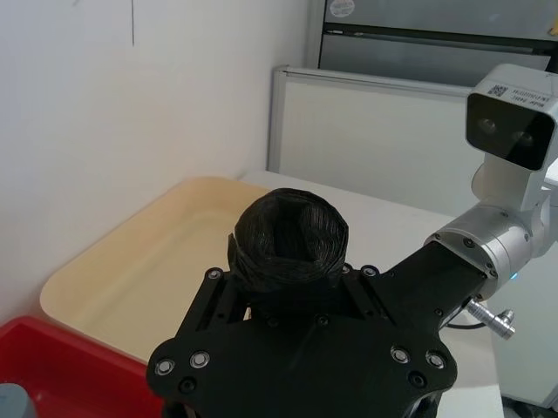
Question: camera to pixel [176, 28] longer than camera to pixel [393, 319]?
Answer: Yes

Question: Could you estimate how far pixel [552, 335] is from the camera? (in cm)
Answer: Approximately 94.2 cm

Question: Depth estimate for pixel [86, 90], please. (in cm)
Answer: Approximately 37.8 cm

